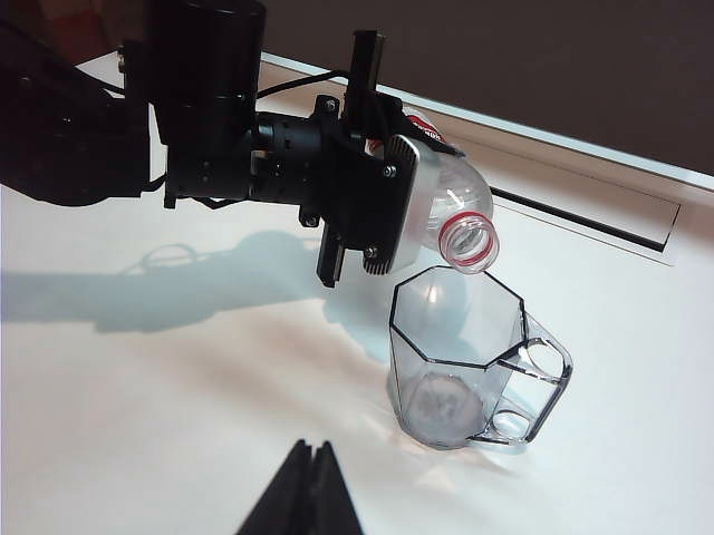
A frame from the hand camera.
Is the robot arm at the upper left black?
Yes, it is black.
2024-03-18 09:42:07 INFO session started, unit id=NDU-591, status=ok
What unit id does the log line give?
The log line gives the unit id as NDU-591.
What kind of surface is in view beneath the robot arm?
A plain white surface
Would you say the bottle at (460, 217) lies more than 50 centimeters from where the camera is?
No.
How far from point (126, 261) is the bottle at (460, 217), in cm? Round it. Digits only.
35
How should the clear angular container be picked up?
Grip it gently by its handle and keep it upright so that nothing spills.
